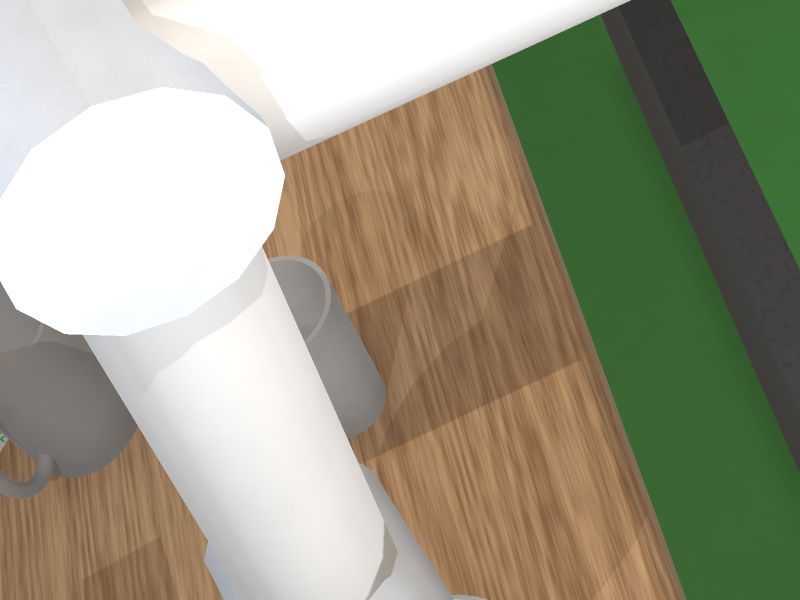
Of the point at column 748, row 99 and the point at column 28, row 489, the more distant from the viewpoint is the point at column 748, row 99.
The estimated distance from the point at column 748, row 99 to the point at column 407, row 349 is 1252 mm.
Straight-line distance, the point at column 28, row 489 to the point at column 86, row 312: 524 mm.
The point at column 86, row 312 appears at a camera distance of 474 mm.
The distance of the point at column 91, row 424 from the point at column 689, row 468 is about 1021 mm.
